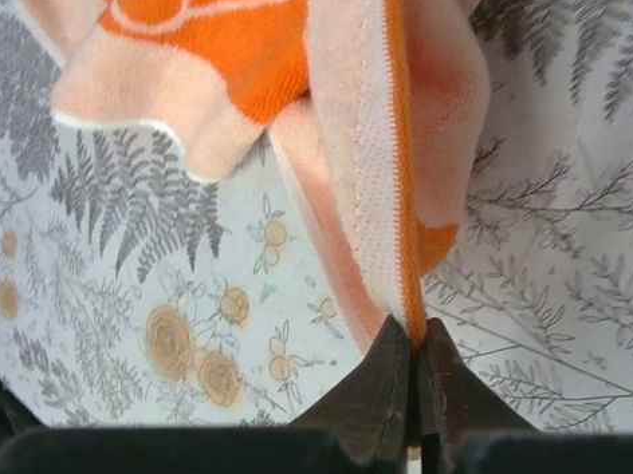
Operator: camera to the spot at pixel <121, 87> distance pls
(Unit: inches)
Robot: 10.8 inches
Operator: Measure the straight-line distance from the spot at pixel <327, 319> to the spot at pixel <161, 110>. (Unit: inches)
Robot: 4.7 inches
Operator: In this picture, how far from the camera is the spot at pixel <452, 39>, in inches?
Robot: 5.9 inches
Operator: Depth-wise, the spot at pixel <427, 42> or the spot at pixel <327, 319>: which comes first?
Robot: the spot at pixel <427, 42>
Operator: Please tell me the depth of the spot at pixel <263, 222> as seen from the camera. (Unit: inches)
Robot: 10.7 inches
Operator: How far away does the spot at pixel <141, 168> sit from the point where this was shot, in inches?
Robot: 12.9 inches
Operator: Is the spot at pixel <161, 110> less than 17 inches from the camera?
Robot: yes
